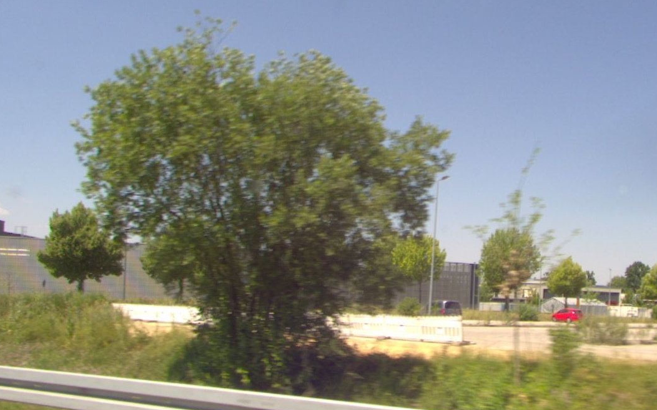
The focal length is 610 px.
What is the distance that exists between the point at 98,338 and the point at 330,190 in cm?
1121

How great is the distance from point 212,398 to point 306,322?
3.08m

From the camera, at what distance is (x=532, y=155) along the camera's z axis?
12.2 metres

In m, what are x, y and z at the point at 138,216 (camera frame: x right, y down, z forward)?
(-4.53, 0.31, 15.40)

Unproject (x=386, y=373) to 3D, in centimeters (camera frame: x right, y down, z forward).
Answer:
(132, 367, 1360)

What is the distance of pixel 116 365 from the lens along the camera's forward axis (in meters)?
17.7

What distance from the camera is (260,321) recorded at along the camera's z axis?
14.1 meters

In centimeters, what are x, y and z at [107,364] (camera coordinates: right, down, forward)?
(-633, 442, 1802)

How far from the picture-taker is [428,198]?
1394cm

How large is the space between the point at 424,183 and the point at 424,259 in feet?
190

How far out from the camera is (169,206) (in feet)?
47.6

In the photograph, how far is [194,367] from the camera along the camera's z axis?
1410cm

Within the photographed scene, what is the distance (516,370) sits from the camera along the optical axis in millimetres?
12196

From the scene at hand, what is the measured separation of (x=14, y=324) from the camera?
2208cm

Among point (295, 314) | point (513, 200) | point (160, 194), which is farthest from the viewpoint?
point (160, 194)

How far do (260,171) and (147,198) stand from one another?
11.3ft

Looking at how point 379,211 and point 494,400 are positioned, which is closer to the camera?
point 494,400

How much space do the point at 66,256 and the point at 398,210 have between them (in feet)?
200

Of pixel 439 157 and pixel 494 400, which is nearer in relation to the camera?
pixel 494 400

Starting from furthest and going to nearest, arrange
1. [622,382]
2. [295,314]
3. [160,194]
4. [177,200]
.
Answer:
1. [160,194]
2. [177,200]
3. [295,314]
4. [622,382]

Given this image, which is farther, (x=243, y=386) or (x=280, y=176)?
(x=280, y=176)

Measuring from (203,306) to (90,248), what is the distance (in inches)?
2168

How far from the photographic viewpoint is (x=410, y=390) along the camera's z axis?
12.8 meters
